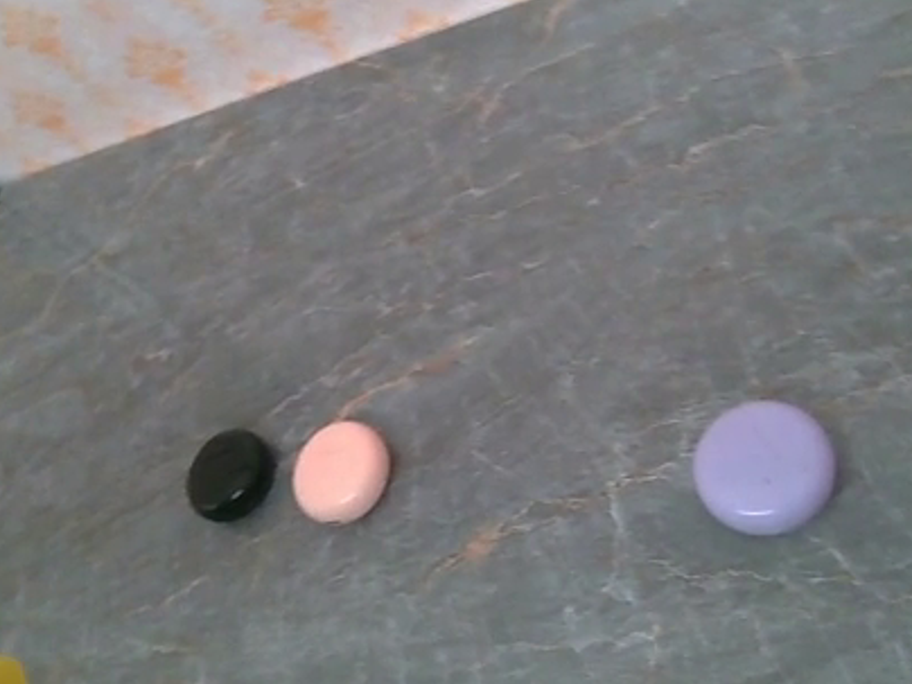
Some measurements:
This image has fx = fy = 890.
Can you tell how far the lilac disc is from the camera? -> 311 millimeters
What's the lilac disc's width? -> 48 millimeters
